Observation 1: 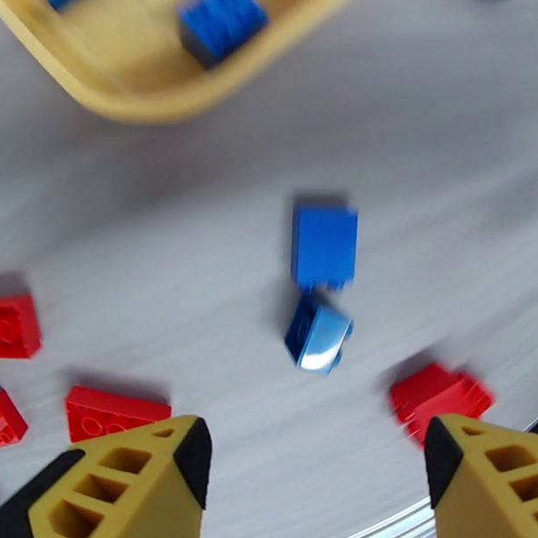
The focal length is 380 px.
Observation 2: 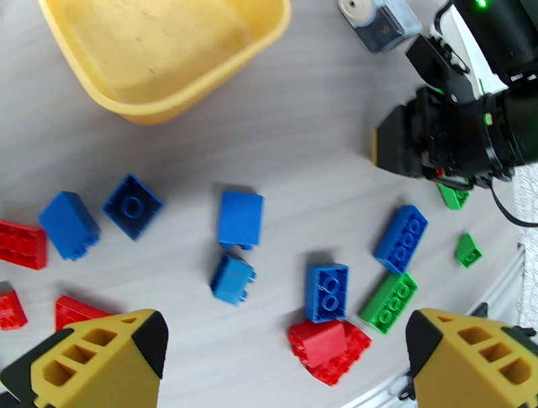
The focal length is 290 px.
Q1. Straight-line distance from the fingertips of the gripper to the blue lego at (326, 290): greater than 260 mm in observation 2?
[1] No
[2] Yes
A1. [1] No

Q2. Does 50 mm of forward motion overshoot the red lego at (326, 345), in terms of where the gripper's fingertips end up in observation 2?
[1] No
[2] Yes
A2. [1] No

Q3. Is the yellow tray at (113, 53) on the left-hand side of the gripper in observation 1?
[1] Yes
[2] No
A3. [1] Yes

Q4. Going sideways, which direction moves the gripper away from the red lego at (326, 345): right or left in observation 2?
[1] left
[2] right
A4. [1] left

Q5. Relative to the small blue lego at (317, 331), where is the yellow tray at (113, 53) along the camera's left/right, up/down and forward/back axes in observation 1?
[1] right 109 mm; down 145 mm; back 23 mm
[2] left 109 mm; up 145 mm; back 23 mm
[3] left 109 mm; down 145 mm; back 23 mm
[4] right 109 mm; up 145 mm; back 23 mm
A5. [2] left 109 mm; up 145 mm; back 23 mm

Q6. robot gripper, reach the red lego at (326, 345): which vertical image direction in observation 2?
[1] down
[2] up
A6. [1] down

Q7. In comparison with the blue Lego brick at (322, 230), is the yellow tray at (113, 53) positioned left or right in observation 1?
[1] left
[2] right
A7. [1] left

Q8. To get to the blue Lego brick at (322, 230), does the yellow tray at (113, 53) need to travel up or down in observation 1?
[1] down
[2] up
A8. [1] down

